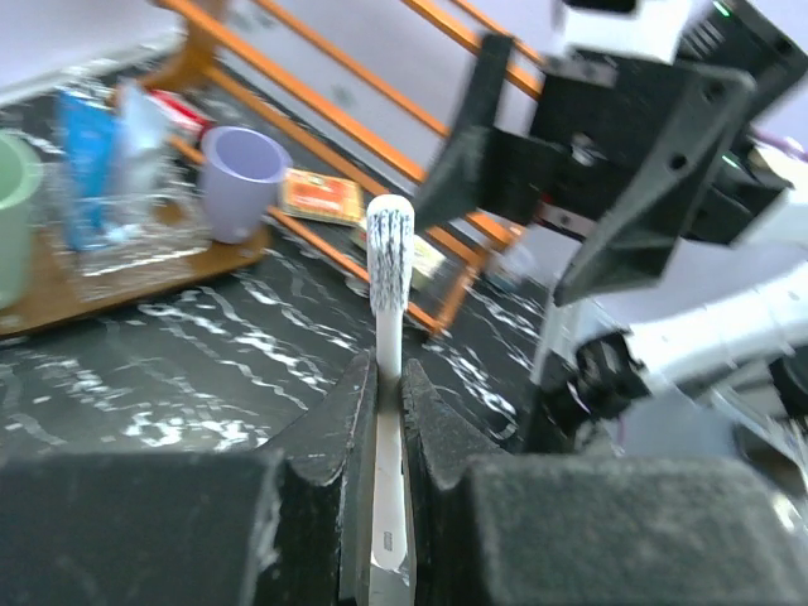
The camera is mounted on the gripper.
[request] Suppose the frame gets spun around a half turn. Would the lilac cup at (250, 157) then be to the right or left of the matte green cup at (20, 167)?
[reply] Left.
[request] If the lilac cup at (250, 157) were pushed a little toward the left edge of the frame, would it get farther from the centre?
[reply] Yes.
